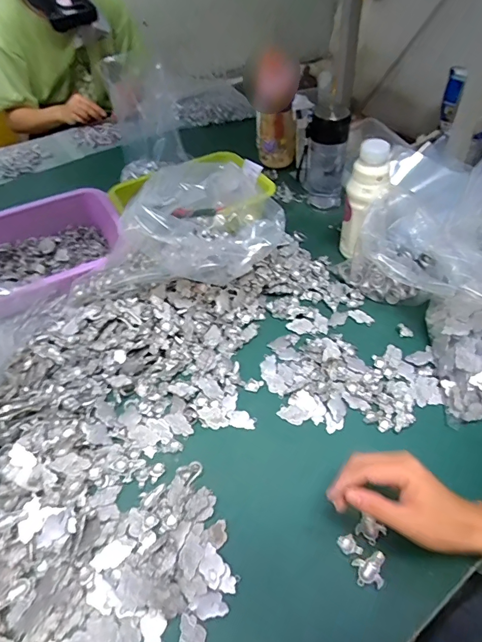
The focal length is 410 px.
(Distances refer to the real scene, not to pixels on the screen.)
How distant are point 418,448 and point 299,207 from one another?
1.692 feet

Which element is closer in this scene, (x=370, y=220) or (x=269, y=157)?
(x=370, y=220)

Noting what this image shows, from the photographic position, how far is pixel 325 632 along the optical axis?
370mm

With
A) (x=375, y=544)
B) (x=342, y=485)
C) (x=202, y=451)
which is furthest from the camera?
(x=202, y=451)

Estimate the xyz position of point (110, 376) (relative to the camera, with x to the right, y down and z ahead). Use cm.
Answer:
(-16.6, 7.0, 53.6)

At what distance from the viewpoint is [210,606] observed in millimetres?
383

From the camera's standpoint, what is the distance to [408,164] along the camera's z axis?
76.0 cm

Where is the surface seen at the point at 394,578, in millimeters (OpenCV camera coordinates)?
(144, 238, 382)

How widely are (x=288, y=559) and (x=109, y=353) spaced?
0.33 m

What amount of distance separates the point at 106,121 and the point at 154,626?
1083 mm

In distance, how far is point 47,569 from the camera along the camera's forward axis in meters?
0.41

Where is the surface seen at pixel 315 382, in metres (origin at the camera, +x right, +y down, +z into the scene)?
(0.096, 0.079, 0.525)

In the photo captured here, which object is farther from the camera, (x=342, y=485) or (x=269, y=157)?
(x=269, y=157)

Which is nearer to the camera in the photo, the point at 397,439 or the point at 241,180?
the point at 397,439

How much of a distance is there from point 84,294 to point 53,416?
0.554ft

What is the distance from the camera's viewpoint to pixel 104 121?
1061 mm

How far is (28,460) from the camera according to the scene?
0.46 meters

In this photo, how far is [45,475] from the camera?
0.45 m

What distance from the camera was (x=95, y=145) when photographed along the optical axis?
1.00 meters

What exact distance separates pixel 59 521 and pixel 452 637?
16.69 inches

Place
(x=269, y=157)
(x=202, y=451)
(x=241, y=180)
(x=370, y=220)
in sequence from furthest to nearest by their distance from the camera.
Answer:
(x=269, y=157) > (x=241, y=180) > (x=370, y=220) > (x=202, y=451)

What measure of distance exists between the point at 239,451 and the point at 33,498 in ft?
0.72

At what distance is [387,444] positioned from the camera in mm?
474
